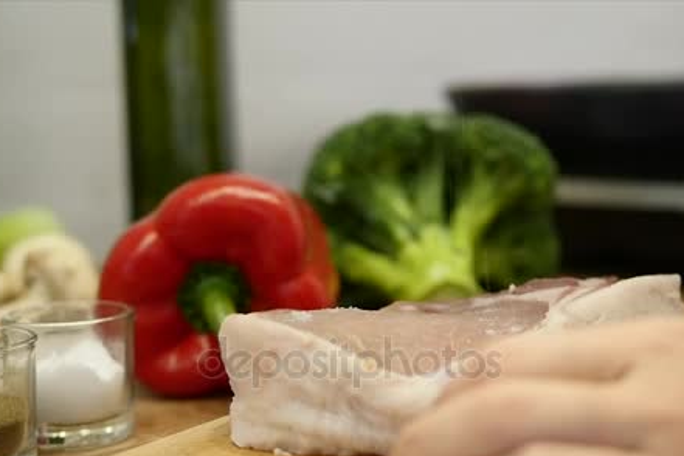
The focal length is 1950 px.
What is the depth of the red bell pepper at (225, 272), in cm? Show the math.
Edge pixels: (134, 370), (324, 227)
Real size ≈ 12.3 cm
Apparent size = √((324 - 134)² + (370 - 227)²) = 238 px
Distance from the camera = focal length · real size / apparent size = 1950 · 12.3 / 238 = 100.8 cm
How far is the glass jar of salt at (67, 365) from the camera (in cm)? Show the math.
Edge pixels: (67, 300), (67, 448)
Real size ≈ 7.1 cm
Apparent size = 448 - 300 = 148 px
Distance from the camera = focal length · real size / apparent size = 1950 · 7.1 / 148 = 93.5 cm
